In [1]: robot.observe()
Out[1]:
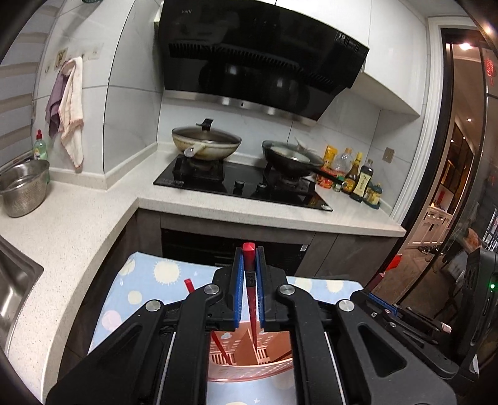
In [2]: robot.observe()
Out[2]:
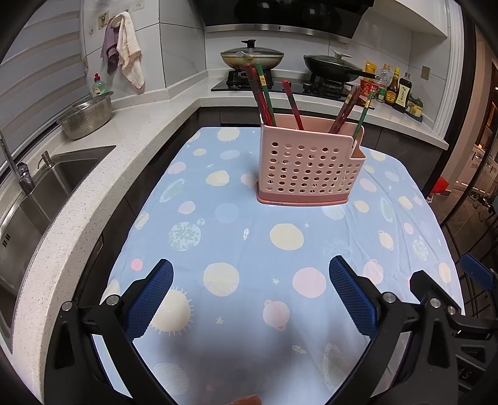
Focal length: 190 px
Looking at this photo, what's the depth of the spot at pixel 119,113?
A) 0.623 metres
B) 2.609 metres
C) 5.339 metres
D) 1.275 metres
A
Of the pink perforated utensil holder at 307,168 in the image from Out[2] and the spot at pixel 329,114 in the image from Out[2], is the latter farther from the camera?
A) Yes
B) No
A
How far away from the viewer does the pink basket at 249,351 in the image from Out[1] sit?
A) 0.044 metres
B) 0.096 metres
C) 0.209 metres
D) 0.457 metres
C
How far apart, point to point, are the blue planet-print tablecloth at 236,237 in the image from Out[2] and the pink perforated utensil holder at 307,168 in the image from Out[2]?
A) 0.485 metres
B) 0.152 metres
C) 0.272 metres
B
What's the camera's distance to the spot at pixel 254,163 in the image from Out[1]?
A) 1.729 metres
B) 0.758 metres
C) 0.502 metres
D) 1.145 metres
D
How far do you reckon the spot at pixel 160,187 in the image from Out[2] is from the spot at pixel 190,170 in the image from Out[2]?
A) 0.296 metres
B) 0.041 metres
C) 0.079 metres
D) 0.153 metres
C
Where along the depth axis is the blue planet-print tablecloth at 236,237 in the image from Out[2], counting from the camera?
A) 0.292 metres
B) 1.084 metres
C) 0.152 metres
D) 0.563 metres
A
